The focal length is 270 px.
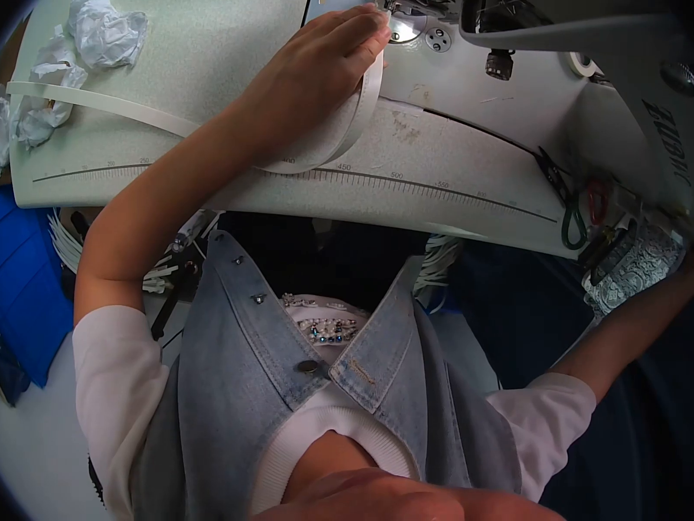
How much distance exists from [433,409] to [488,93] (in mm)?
293

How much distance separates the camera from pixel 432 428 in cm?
17.8

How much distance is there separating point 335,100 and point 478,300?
0.93 m

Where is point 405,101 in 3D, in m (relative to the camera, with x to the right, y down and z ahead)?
(0.050, -0.137, 0.198)

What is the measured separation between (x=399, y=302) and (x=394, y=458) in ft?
0.49

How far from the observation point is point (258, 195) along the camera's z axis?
0.769 ft

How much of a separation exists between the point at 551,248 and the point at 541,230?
0.05 metres

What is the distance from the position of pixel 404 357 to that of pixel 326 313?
101mm

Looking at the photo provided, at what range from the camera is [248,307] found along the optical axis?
243mm

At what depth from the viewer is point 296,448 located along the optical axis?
0.16 m

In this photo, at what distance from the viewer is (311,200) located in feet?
0.80

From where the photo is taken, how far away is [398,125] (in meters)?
0.21

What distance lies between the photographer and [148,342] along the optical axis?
0.17m

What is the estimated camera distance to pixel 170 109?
172 mm

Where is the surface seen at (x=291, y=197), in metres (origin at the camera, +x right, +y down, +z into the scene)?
(-0.052, -0.058, 0.239)

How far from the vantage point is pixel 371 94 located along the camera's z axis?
166 mm

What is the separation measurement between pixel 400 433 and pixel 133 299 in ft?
0.92

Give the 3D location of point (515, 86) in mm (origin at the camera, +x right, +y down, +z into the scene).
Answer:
(170, -177, 186)
